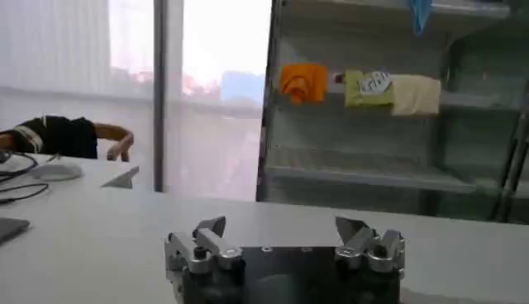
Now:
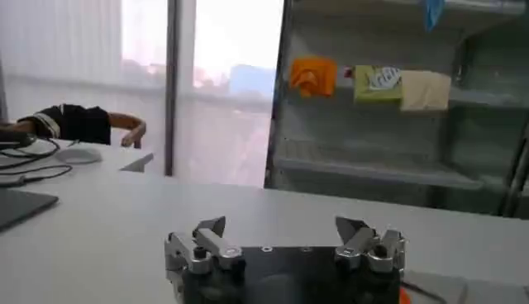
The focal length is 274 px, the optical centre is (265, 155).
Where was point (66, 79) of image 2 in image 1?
[49, 90]
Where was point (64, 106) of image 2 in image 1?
[47, 118]
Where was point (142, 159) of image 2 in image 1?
[127, 173]
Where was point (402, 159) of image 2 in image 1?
[394, 164]
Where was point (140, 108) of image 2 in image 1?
[129, 118]
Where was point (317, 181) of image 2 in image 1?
[311, 188]
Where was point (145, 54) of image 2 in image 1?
[133, 62]
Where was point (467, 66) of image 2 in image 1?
[455, 69]
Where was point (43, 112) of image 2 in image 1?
[24, 125]
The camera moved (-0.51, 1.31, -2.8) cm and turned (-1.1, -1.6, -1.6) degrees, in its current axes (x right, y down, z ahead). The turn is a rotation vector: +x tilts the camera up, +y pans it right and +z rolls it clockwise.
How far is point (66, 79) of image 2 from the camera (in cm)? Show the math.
In image 1: (49, 90)
Lens distortion: small
Without the rotation = (49, 90) rotated by (1.1, 1.6, 1.6) degrees = (62, 80)
Disparity in x = 62 - 66 = -4 px, too small to triangulate
Estimated depth: about 182.6 cm
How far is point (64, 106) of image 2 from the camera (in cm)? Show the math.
In image 1: (47, 118)
Lens distortion: small
Without the rotation = (47, 118) rotated by (1.1, 1.6, 1.6) degrees = (60, 108)
Disparity in x = 60 - 64 = -4 px, too small to triangulate
Estimated depth: about 155.2 cm
